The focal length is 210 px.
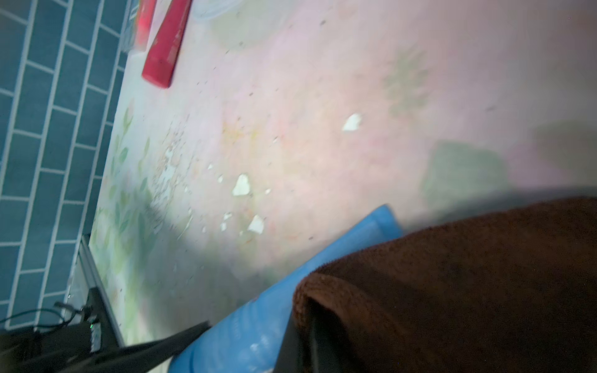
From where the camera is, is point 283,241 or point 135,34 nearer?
point 283,241

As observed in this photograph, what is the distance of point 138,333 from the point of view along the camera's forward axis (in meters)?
0.27

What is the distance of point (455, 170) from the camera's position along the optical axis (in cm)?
9.0

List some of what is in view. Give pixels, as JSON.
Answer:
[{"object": "tube", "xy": [339, 255]}]

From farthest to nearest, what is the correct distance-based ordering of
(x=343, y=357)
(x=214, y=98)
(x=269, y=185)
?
(x=214, y=98), (x=269, y=185), (x=343, y=357)

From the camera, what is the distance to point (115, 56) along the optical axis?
1.591 feet

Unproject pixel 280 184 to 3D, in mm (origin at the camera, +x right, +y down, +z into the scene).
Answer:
(-13, -5, 150)

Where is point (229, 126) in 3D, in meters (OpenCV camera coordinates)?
(-0.065, -0.056, 0.196)

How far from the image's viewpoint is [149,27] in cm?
37.1

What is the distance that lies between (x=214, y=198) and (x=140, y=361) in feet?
0.38

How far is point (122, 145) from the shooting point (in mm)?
407

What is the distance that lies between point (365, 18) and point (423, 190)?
10.2 centimetres

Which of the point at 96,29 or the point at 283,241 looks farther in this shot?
the point at 96,29

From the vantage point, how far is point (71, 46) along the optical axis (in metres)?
0.44

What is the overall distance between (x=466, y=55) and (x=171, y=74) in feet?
1.11

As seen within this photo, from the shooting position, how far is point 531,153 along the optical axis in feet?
0.25

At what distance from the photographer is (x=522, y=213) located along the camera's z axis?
0.07 m
